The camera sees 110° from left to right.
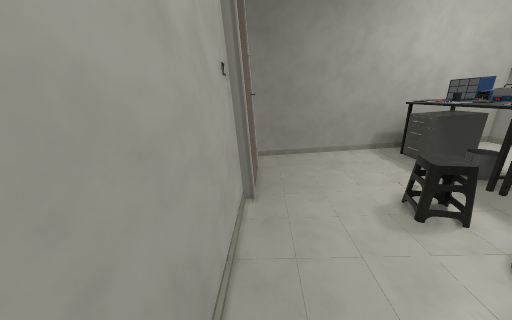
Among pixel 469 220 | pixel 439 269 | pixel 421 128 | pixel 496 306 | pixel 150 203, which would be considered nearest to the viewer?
pixel 150 203

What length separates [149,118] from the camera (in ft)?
1.507

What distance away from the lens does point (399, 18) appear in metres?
2.469

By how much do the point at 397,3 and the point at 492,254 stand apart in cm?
300.4

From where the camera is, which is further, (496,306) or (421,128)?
(421,128)

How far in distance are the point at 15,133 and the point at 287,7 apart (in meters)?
3.158

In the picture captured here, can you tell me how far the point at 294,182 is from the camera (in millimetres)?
2146

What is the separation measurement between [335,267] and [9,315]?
123.5 centimetres

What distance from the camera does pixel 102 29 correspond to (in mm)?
340

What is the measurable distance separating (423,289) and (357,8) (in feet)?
10.355

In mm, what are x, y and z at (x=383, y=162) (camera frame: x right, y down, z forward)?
(1745, 34, 2485)

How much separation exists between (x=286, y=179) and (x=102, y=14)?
2.076m

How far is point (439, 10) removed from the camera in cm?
241.7

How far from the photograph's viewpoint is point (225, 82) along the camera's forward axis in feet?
4.463

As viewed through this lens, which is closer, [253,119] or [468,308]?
[468,308]

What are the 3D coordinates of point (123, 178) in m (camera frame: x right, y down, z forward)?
(-0.268, 0.037, 0.367)

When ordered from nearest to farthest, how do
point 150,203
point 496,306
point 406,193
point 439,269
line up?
point 150,203 < point 496,306 < point 439,269 < point 406,193

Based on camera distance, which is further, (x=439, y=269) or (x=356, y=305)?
(x=439, y=269)

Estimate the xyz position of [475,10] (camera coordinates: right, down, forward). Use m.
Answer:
(2.899, -1.974, 2.398)

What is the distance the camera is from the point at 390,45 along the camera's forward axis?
101.41 inches

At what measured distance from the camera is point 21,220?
215 mm

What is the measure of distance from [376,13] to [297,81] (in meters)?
1.308

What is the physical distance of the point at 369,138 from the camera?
3020 mm
